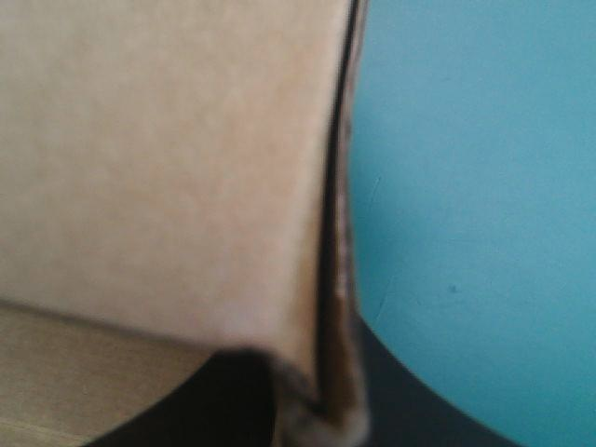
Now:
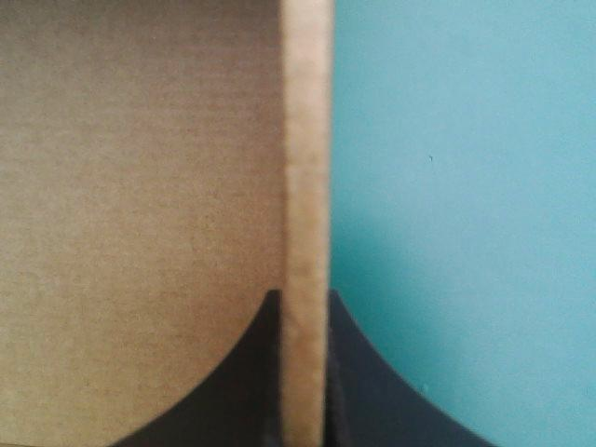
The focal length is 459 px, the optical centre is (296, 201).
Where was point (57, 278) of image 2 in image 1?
out of view
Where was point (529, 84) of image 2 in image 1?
out of view
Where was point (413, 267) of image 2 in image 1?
[432, 120]
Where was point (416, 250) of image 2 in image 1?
[439, 94]
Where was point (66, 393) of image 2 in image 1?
out of view
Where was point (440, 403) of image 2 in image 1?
[461, 307]
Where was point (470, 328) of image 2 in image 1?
[511, 206]
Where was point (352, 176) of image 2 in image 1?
out of view
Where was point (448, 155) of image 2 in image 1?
out of view
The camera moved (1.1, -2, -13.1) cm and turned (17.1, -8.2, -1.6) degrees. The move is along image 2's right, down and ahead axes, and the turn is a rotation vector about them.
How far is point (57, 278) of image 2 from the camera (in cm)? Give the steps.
Same point in image 1: out of view, so can't triangulate
Depth by eye ~ 16.4 cm
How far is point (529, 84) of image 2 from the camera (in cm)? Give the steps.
Same point in image 1: out of view, so can't triangulate
Depth by eye ~ 34.7 cm
